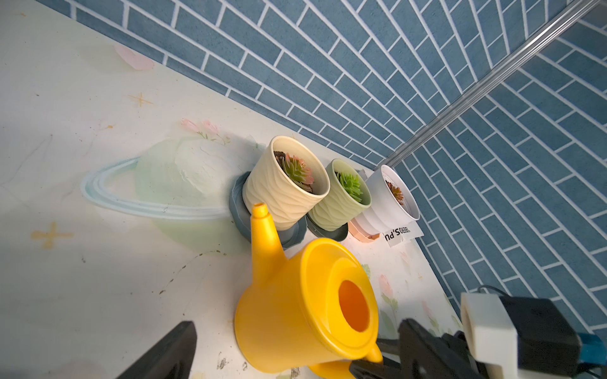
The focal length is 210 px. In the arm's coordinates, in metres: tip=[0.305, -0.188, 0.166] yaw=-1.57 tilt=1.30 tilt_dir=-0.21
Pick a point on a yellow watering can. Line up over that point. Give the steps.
Yellow watering can: at (306, 311)
Where the gripper would land: (185, 370)
Offset right in the picture ≈ 0.027 m
Offset up in the picture ≈ 0.016 m
Picture right, in the arm's axes = (cos(yaw), sin(yaw)) = (cos(-1.57), sin(-1.57)) = (0.001, -1.000)
Picture up, in the arm's axes = (-sin(yaw), cos(yaw)) = (1.000, 0.001)
Move = offset right · picture right + offset up · picture up = 0.027 · (0.001, -1.000) + 0.016 · (1.000, 0.001) = (0.016, -0.027) m
Goal = tip + move = (0.305, -0.188) + (0.016, -0.027) = (0.321, -0.215) m
Length of the move = √(0.016² + (-0.027)²) = 0.031 m
Lined up before the move (within 0.02 m)? 0.031 ≥ 0.02, so no
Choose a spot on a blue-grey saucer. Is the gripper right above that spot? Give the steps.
Blue-grey saucer: at (291, 236)
Where the gripper would land: (185, 370)
Offset right in the picture ≈ 0.101 m
Offset up in the picture ≈ 0.169 m
Picture right, in the arm's axes = (cos(yaw), sin(yaw)) = (cos(-1.57), sin(-1.57)) = (0.001, -1.000)
Picture up, in the arm's axes = (-sin(yaw), cos(yaw)) = (1.000, 0.001)
Move = offset right · picture right + offset up · picture up = 0.101 · (0.001, -1.000) + 0.169 · (1.000, 0.001) = (0.169, -0.101) m
Goal = tip + move = (0.305, -0.188) + (0.169, -0.101) = (0.474, -0.289) m
Length of the move = √(0.169² + (-0.101)²) = 0.197 m
Lined up (within 0.02 m)? 0.197 ≥ 0.02, so no
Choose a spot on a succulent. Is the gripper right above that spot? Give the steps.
Succulent: at (291, 165)
Where the gripper would land: (185, 370)
Offset right in the picture ≈ 0.042 m
Offset up in the picture ≈ 0.212 m
Picture right, in the arm's axes = (cos(yaw), sin(yaw)) = (cos(-1.57), sin(-1.57)) = (0.001, -1.000)
Picture up, in the arm's axes = (-sin(yaw), cos(yaw)) = (1.000, 0.001)
Move = offset right · picture right + offset up · picture up = 0.042 · (0.001, -1.000) + 0.212 · (1.000, 0.001) = (0.212, -0.042) m
Goal = tip + move = (0.305, -0.188) + (0.212, -0.042) = (0.517, -0.230) m
Length of the move = √(0.212² + (-0.042)²) = 0.216 m
Lined up (within 0.02 m)? 0.216 ≥ 0.02, so no
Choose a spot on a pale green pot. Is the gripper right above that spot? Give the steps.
Pale green pot: at (338, 208)
Where the gripper would land: (185, 370)
Offset right in the picture ≈ 0.160 m
Offset up in the picture ≈ 0.217 m
Picture right, in the arm's axes = (cos(yaw), sin(yaw)) = (cos(-1.57), sin(-1.57)) = (0.001, -1.000)
Picture up, in the arm's axes = (-sin(yaw), cos(yaw)) = (1.000, 0.001)
Move = offset right · picture right + offset up · picture up = 0.160 · (0.001, -1.000) + 0.217 · (1.000, 0.001) = (0.217, -0.160) m
Goal = tip + move = (0.305, -0.188) + (0.217, -0.160) = (0.522, -0.348) m
Length of the move = √(0.217² + (-0.160)²) = 0.270 m
Lined up (within 0.02 m)? 0.270 ≥ 0.02, so no
